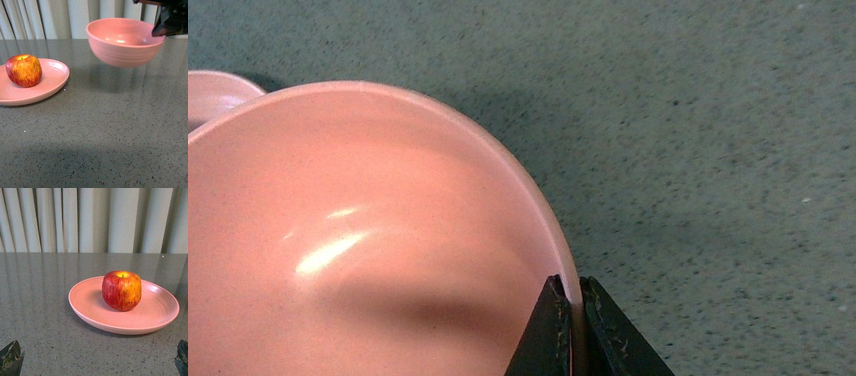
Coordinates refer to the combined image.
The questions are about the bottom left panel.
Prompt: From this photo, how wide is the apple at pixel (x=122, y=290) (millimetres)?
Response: 67

